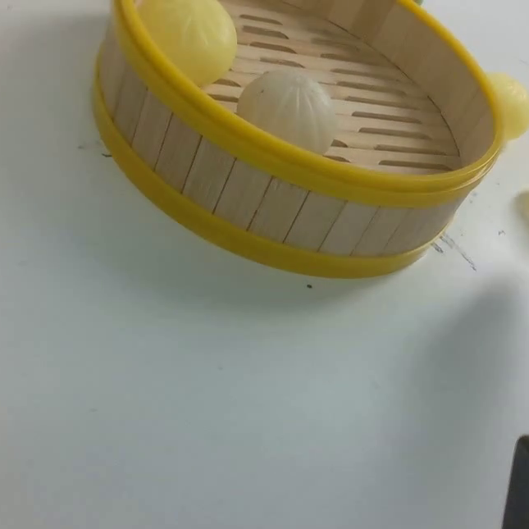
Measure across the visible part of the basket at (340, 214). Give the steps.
Real size ≈ 21.8 cm
Edge pixels: (102, 138), (501, 138)
Apparent size = 501 - 102 = 399 px
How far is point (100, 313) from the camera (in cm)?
31.6
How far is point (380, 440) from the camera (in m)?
0.33
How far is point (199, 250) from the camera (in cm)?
36.1
